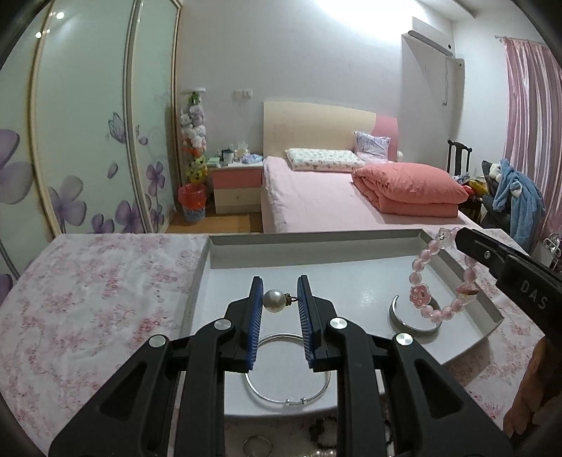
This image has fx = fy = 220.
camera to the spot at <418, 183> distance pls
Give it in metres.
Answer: 1.053 metres.
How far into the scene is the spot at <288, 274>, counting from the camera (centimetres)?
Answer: 25.9 centimetres.
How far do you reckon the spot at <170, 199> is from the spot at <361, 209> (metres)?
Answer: 1.667 metres.
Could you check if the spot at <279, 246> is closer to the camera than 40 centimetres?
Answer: Yes.
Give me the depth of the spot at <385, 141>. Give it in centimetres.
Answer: 200.5 centimetres.
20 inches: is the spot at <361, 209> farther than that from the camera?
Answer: Yes.
